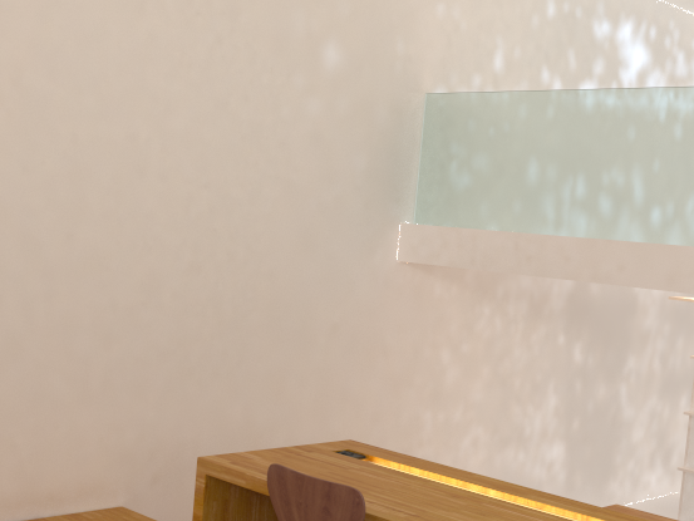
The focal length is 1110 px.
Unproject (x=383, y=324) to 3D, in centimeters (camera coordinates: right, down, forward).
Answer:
(21, 37, 650)

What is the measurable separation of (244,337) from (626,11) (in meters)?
4.16

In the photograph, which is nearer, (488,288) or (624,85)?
(488,288)

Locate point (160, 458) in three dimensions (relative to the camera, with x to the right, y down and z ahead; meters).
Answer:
(-0.91, 0.97, 5.35)

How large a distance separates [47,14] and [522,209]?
2730 millimetres

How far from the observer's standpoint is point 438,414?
274 inches

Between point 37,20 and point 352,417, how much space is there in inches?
113

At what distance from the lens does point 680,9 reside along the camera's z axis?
8762 mm

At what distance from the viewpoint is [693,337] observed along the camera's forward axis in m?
9.45

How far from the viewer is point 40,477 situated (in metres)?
4.86

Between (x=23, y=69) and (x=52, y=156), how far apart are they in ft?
1.26

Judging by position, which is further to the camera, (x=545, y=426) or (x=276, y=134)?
(x=545, y=426)

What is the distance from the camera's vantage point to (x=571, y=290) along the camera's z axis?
7981mm

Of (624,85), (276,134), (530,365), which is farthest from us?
(624,85)

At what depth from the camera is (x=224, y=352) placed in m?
5.60

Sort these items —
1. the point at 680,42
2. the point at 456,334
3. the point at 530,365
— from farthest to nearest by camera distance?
1. the point at 680,42
2. the point at 530,365
3. the point at 456,334

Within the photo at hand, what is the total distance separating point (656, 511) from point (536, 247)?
377 cm

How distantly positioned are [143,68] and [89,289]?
1.04m

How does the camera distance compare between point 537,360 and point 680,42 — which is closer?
point 537,360

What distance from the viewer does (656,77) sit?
338 inches

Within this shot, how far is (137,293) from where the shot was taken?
518 cm

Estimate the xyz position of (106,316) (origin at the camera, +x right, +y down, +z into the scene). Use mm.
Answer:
(-1105, 259, 5054)

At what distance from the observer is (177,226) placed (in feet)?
17.4
